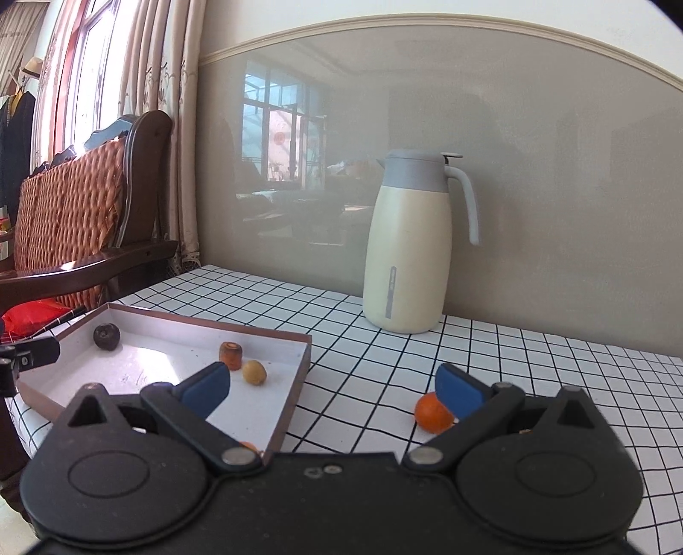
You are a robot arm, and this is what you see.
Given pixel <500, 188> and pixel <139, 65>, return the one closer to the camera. Pixel <500, 188>
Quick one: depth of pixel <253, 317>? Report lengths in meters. 0.498 meters
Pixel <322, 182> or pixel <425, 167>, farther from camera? Pixel <322, 182>
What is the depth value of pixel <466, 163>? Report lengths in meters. 0.474 meters
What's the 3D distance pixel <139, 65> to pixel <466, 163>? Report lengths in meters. 0.886 meters
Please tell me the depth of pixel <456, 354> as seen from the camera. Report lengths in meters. 0.417 meters
